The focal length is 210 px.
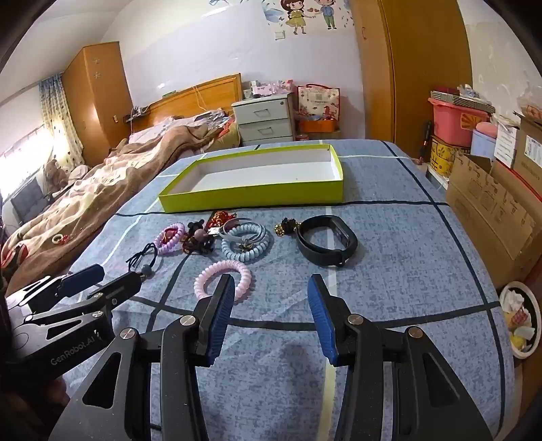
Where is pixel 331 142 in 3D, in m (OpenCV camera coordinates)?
(0.144, -0.199, 0.443)

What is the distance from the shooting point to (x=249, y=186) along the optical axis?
0.260 m

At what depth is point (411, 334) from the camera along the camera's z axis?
0.202ft

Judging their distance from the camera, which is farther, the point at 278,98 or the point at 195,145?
the point at 278,98

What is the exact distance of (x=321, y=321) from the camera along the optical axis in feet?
0.279

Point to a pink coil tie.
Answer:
[207, 282]

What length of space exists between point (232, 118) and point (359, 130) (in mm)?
1112

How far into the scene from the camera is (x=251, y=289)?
179 millimetres

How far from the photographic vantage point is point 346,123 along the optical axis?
5.239ft

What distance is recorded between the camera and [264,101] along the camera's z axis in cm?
121.9

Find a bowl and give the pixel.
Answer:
[520, 319]

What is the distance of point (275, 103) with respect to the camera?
1.218 metres

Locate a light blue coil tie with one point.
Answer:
[246, 246]

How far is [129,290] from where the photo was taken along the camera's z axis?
13.3cm

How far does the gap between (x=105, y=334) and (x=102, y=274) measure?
11.4 cm

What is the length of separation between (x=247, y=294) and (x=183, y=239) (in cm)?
11.7

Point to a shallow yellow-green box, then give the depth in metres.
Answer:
(257, 198), 0.269 metres

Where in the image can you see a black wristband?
[327, 245]

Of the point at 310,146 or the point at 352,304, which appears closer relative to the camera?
the point at 352,304

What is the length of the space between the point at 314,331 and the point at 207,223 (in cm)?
18.5

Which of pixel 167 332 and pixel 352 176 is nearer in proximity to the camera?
pixel 167 332

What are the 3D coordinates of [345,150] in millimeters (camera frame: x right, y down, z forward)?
(158, -160, 393)
